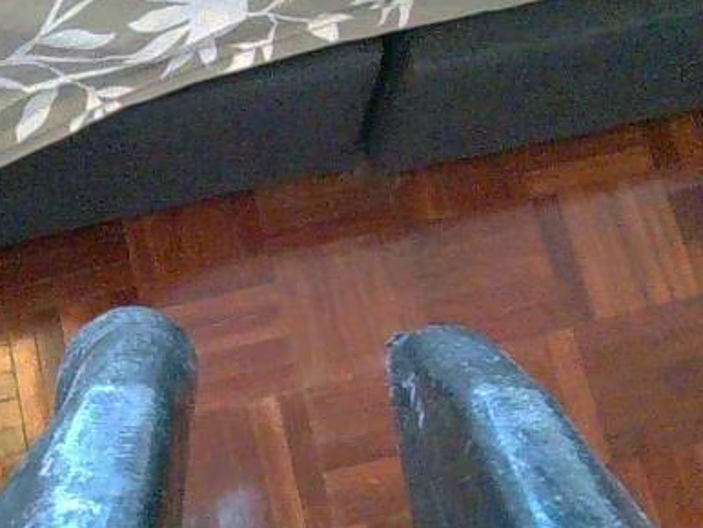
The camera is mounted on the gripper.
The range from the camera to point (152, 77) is 41 centimetres.
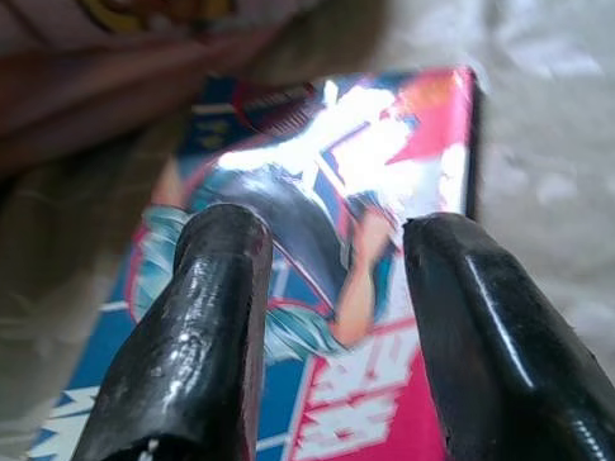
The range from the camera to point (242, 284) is 7 centimetres.
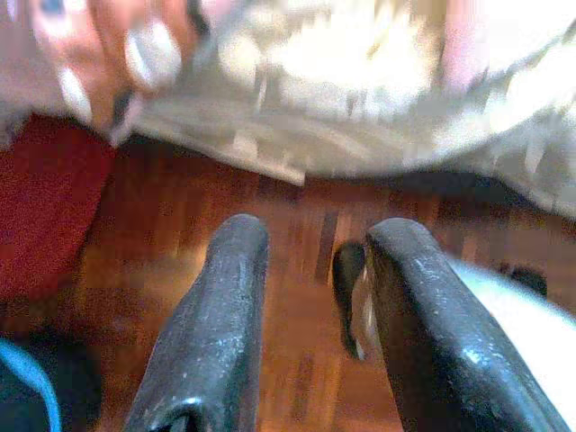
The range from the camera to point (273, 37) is 21 centimetres.
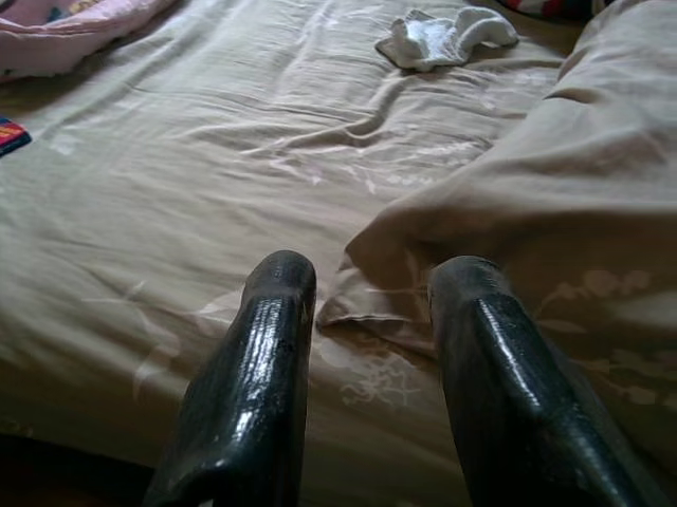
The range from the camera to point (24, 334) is 29 centimetres.
